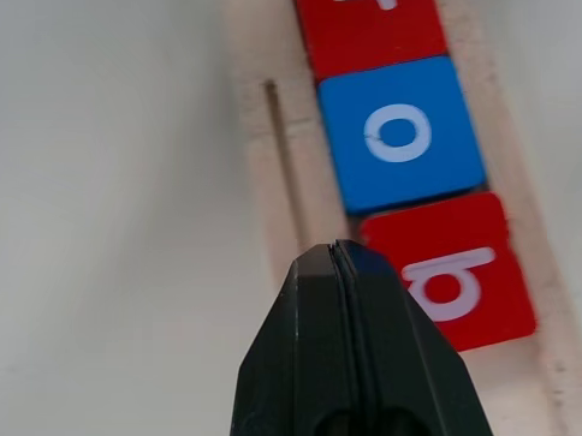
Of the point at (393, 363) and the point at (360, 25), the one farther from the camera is the point at (360, 25).
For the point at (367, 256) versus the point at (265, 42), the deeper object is the point at (265, 42).
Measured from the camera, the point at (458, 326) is 0.100 m away.
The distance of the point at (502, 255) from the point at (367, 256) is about 0.034 m.
